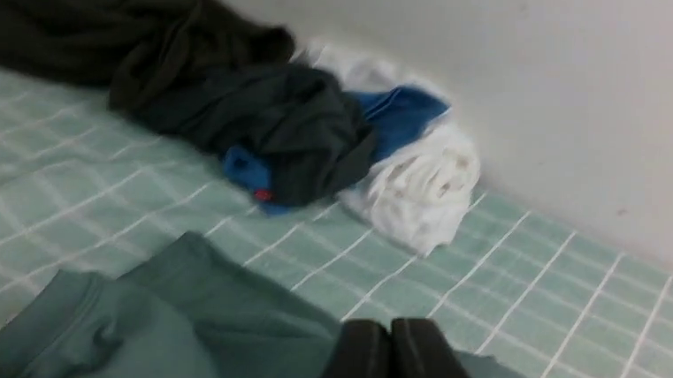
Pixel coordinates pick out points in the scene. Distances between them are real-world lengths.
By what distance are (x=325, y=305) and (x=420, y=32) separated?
0.325 m

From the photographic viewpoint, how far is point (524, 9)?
2.391 feet

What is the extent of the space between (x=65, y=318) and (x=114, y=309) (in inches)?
1.35

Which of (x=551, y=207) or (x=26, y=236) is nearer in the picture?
(x=26, y=236)

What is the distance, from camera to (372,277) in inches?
25.93

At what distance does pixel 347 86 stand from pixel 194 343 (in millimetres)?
396

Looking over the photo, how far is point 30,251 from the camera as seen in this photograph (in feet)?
1.998

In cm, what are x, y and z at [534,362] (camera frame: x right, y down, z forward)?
(14.9, 13.1, 60.5)

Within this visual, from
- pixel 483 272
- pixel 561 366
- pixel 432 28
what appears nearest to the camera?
pixel 561 366

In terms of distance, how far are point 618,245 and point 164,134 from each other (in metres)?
0.457

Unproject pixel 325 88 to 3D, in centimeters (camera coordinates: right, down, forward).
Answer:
(-1.1, -9.3, 73.7)

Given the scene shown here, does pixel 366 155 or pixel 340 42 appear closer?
pixel 366 155

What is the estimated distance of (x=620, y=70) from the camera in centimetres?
70.2

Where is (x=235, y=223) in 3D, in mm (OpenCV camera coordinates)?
(-86, 29, 691)

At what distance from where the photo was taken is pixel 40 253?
2.005 ft

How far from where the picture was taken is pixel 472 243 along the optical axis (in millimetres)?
736

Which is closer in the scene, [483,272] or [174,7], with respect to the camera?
[483,272]

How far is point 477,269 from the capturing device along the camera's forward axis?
0.699 metres

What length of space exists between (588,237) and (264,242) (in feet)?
1.077

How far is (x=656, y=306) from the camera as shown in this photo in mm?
704

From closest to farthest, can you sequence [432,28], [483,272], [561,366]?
1. [561,366]
2. [483,272]
3. [432,28]

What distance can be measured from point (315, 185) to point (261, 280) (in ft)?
0.414

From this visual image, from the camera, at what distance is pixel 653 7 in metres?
0.663
